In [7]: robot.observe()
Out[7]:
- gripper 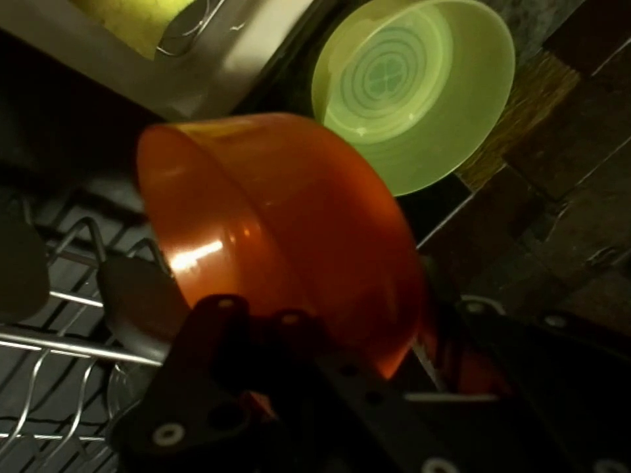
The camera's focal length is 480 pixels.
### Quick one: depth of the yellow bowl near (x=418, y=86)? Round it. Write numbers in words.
Thirty-one centimetres.

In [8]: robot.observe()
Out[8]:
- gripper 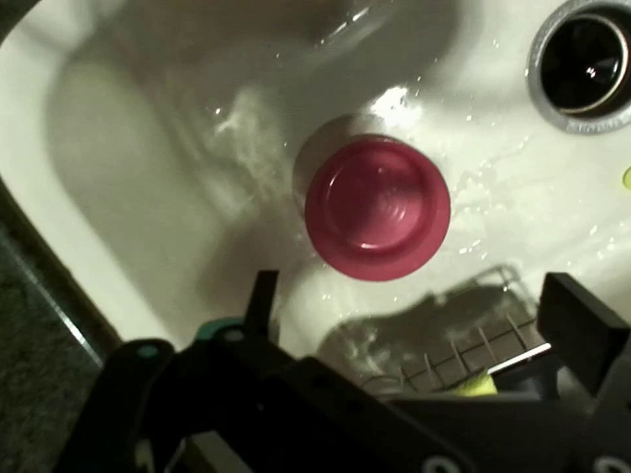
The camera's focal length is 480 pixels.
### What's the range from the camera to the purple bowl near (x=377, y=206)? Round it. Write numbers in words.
Forty-two centimetres.

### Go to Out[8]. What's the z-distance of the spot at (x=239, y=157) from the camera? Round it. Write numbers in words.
Forty-three centimetres.

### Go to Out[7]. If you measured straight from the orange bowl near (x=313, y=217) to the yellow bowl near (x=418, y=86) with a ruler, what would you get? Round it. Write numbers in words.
Twenty-two centimetres.

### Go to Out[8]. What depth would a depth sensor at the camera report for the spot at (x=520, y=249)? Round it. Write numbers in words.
Forty-four centimetres.

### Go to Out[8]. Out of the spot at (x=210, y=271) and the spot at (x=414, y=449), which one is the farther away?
The spot at (x=210, y=271).

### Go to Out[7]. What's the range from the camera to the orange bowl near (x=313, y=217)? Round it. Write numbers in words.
Twelve centimetres.

